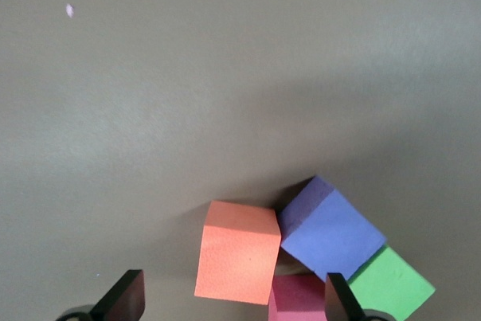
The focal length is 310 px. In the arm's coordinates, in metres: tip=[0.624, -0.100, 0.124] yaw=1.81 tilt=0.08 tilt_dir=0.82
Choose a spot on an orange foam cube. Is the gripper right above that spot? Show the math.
Orange foam cube: at (237, 252)
Where the gripper would land: (236, 240)
Offset right in the picture ≈ 0.000 m
Offset up in the picture ≈ -0.010 m
Picture right, in the arm's axes = (cos(yaw), sin(yaw)) = (cos(1.81), sin(1.81)) = (-0.237, 0.972)
Picture up, in the arm's axes = (-sin(yaw), cos(yaw)) = (-0.972, -0.237)
Move = offset right * picture right + offset up * picture up = 0.000 * (-0.237, 0.972) + (-0.010) * (-0.972, -0.237) = (0.010, 0.002) m
Goal = tip + move = (0.624, -0.100) + (0.010, 0.002) = (0.634, -0.098) m
Distance to move = sqrt(0.010^2 + 0.002^2) = 0.010 m
Lined up (within 0.02 m)? 0.010 < 0.02, so yes
